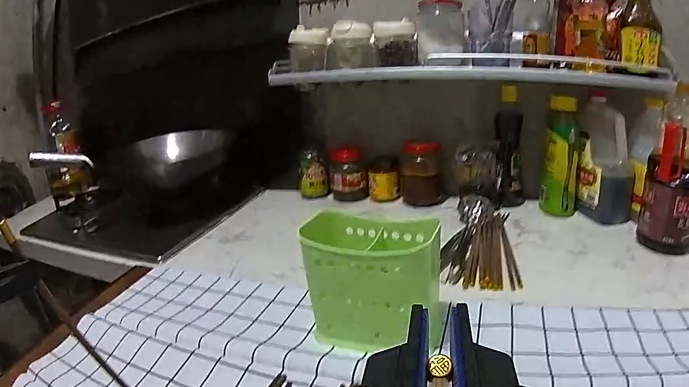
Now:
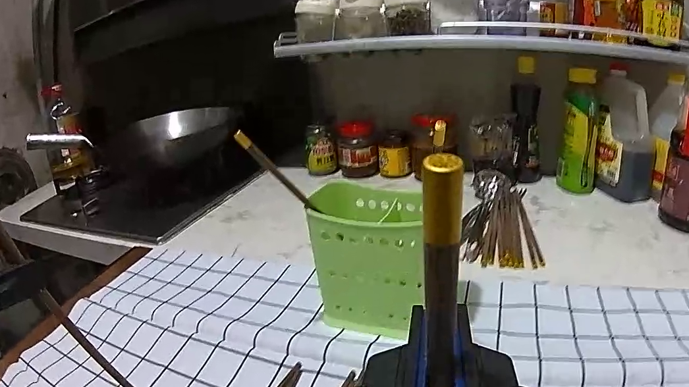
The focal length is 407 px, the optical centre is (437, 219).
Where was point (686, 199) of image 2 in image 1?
[661, 222]
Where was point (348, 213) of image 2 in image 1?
[338, 241]
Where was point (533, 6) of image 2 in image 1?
[516, 37]
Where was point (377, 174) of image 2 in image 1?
[366, 197]
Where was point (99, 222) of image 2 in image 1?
[99, 239]
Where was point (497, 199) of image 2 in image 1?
[480, 223]
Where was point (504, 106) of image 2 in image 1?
[488, 133]
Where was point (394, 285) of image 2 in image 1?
[380, 307]
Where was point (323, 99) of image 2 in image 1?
[315, 126]
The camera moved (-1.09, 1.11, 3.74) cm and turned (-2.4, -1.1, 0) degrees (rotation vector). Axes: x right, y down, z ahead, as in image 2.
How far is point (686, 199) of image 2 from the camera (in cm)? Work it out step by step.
Match in image 1: (661, 222)
Lens distortion: too large to triangulate
Depth by eye ≈ 56.9 cm
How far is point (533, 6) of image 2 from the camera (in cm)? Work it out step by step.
Match in image 1: (516, 37)
Lens distortion: too large to triangulate
Depth by eye ≈ 64.4 cm
